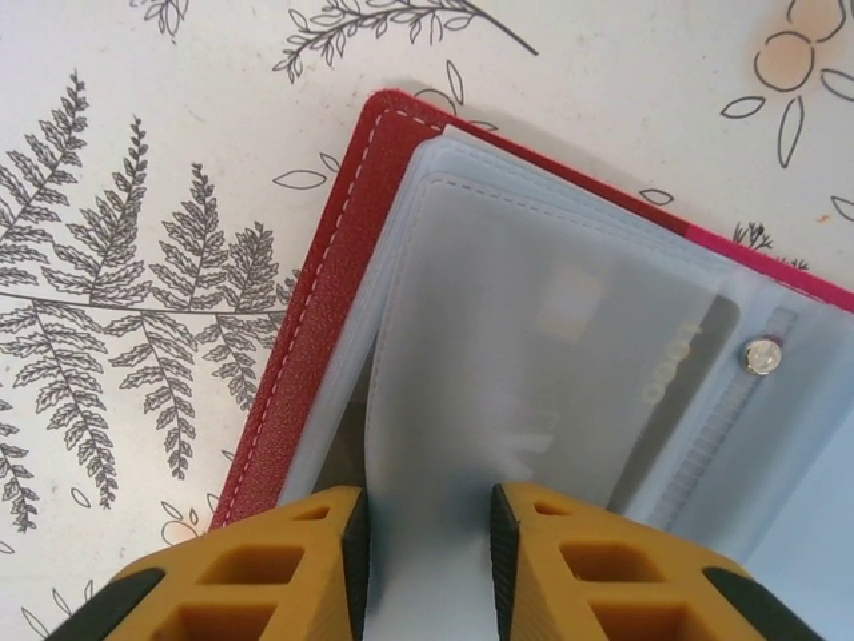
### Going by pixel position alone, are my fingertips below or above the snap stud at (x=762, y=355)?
Below

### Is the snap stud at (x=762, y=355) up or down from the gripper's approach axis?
up

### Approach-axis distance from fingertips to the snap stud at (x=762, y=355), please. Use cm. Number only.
1.0

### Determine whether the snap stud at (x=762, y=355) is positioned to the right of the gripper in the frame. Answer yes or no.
Yes

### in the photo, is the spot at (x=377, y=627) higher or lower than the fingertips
Lower

